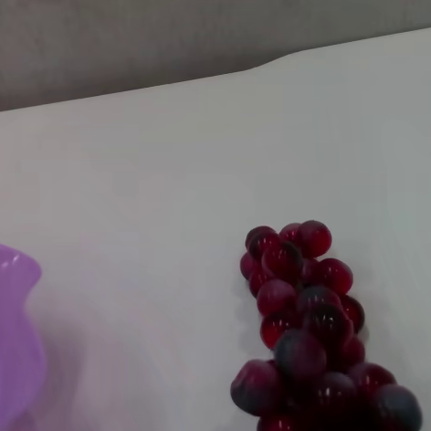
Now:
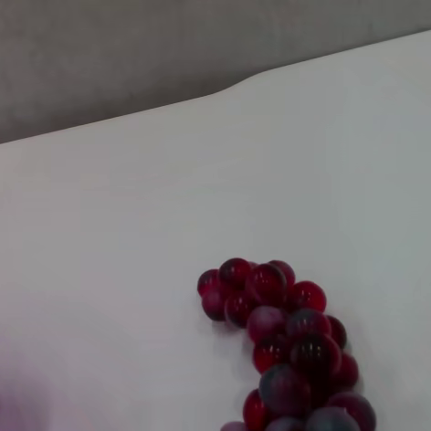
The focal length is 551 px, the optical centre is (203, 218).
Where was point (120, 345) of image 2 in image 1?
[156, 293]
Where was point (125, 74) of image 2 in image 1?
[159, 45]
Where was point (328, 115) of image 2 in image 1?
[362, 95]
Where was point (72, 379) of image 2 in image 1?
[109, 321]
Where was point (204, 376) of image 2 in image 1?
[240, 324]
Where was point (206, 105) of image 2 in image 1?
[239, 80]
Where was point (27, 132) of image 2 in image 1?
[56, 98]
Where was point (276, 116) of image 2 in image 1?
[309, 93]
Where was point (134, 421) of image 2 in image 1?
[172, 361]
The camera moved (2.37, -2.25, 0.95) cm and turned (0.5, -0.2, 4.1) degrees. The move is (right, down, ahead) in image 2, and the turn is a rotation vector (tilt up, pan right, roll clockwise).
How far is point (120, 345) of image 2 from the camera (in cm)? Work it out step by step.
Match in image 1: (156, 293)
Lens distortion: small
Corrected for the turn = (156, 293) rotated by (-0.5, 0.2, -4.1) degrees = (164, 301)
Parallax in x = 164 - 120 = 44 px
Pixels from centre = 164 - 203 = -39 px
Depth = (focal length * move right - pixels from centre * move ahead) / parallax = (551 * 2.37 - (-39) * 0.95) / 44 = (1305.87 - (-37.05)) / 44 = 1342.92 / 44 = 30.5 cm
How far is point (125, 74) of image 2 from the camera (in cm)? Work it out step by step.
Match in image 1: (159, 45)
Lens distortion: small
Corrected for the turn = (159, 45) rotated by (-0.5, 0.2, -4.1) degrees = (149, 54)
Parallax in x = 149 - 125 = 24 px
Pixels from centre = 149 - 203 = -54 px
Depth = (focal length * move right - pixels from centre * move ahead) / parallax = (551 * 2.37 - (-54) * 0.95) / 24 = (1305.87 - (-51.3)) / 24 = 1357.17 / 24 = 56.5 cm
